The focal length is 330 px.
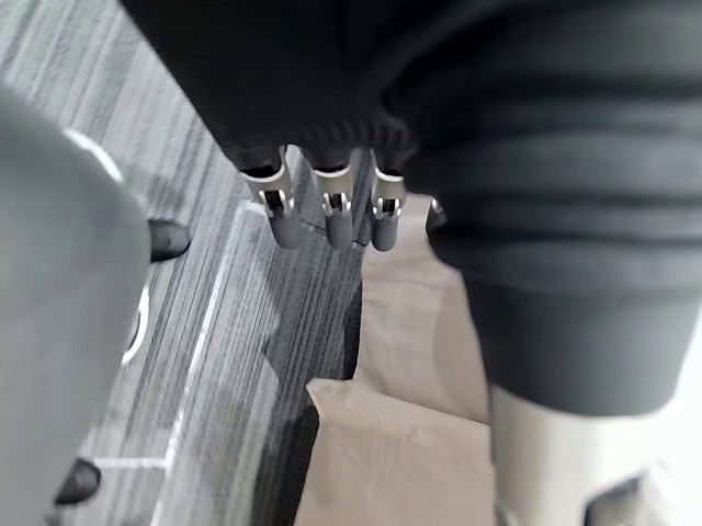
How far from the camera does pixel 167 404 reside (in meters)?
0.566

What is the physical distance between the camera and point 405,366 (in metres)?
0.444

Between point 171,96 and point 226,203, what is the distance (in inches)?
7.65

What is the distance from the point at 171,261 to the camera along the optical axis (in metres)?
0.563

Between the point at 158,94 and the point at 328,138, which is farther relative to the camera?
the point at 158,94

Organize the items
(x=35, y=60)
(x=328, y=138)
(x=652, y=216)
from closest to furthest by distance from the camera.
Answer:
(x=652, y=216) → (x=328, y=138) → (x=35, y=60)

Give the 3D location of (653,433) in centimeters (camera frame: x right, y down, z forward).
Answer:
(5.4, 2.9, 6.0)

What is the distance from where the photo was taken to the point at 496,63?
4.8 centimetres

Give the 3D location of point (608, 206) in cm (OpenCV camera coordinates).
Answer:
(3.7, -1.0, 5.0)

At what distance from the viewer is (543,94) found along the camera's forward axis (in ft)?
0.154

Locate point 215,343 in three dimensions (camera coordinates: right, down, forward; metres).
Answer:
(-0.259, 0.126, 0.594)

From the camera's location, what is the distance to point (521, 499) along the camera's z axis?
69mm

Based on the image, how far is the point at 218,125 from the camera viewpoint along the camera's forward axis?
85mm

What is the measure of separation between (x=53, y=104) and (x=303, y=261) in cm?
45.9

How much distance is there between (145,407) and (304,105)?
647 mm

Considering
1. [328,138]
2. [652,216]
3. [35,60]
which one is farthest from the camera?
[35,60]

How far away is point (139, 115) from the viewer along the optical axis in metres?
0.547

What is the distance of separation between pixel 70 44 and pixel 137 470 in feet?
2.272

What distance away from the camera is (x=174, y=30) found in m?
0.061

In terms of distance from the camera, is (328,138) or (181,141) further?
(181,141)

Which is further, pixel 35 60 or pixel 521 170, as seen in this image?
pixel 35 60

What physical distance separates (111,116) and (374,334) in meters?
0.545

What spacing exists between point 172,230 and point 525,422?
0.581 m
